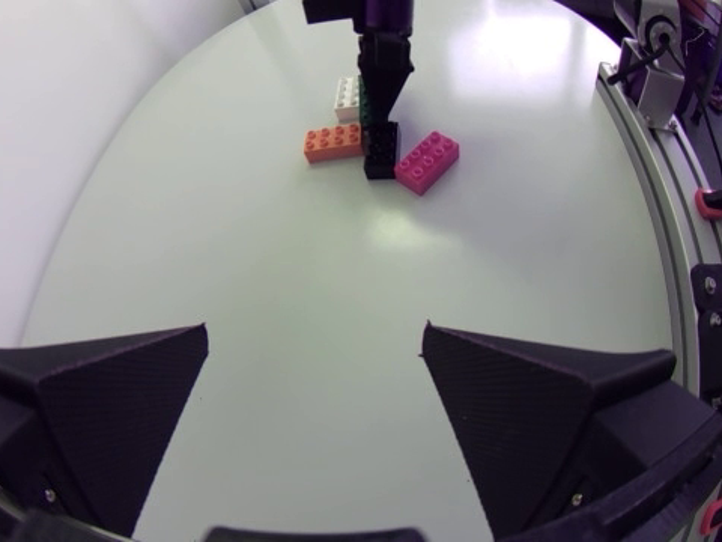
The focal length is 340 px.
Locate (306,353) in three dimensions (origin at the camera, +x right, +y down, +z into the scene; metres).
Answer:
(-0.043, 0.067, 0.271)

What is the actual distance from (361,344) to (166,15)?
0.958m

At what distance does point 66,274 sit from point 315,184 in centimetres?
43.3

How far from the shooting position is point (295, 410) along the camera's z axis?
0.827 feet

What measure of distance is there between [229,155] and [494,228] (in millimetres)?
330

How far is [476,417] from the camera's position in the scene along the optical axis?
0.273 ft

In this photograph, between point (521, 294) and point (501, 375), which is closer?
point (501, 375)

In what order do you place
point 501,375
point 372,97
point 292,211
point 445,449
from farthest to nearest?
point 292,211 → point 372,97 → point 445,449 → point 501,375

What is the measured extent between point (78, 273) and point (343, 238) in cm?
41.6

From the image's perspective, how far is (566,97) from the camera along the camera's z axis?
32.2 centimetres

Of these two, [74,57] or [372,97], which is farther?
[74,57]

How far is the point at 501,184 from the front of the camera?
0.969 feet

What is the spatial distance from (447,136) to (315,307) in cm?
22.0

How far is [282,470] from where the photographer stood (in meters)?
0.232

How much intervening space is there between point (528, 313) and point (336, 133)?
0.259 metres

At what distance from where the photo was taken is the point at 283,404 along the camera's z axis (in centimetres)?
25.6

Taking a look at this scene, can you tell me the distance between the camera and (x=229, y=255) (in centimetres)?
33.1

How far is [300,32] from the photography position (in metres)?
0.522

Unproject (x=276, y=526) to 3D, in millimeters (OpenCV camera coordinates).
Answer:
(-58, 205, 211)

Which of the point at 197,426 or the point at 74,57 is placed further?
the point at 74,57

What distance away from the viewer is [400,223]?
0.302 meters

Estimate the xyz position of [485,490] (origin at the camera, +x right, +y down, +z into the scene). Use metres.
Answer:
(0.036, 0.059, 0.075)

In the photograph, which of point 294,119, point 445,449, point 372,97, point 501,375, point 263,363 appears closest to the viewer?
point 501,375
